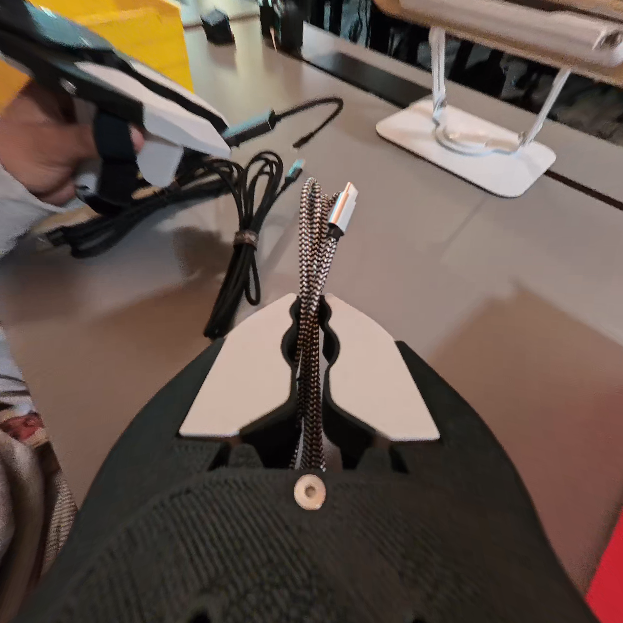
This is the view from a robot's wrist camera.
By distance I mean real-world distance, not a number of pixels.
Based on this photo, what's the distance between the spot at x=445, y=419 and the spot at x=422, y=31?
~221.2 cm
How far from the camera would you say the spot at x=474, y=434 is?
~6.6 cm
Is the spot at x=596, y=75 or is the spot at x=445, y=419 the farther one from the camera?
the spot at x=596, y=75
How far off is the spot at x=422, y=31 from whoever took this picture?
~147.1 cm
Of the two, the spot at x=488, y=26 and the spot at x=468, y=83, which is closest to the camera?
the spot at x=488, y=26
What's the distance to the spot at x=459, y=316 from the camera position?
~23.2 cm
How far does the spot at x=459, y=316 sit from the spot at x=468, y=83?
~210.8 cm
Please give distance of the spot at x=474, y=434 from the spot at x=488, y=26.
~36.5 cm
